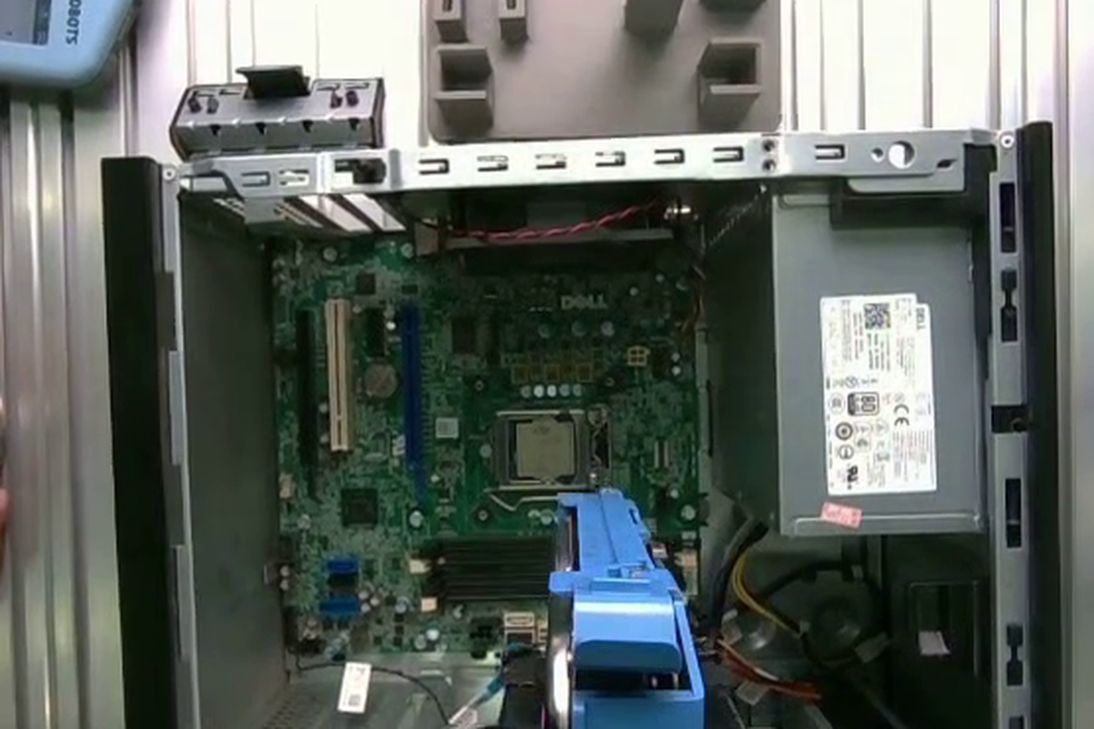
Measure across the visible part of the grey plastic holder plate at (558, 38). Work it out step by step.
True span ≈ 20.3 cm
Edges: (428, 25), (777, 25)
Span in pixels = 777 - 428 = 349 px
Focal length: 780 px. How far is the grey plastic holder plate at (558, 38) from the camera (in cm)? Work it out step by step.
Depth = focal length × true span / span in pixels = 780 × 20.3 / 349 = 45.4 cm
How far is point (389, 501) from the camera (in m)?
0.450
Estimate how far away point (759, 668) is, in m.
0.449
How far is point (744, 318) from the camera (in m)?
0.356
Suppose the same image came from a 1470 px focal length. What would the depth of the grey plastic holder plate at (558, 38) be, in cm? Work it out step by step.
Depth = focal length × true span / span in pixels = 1470 × 20.3 / 349 = 85.5 cm
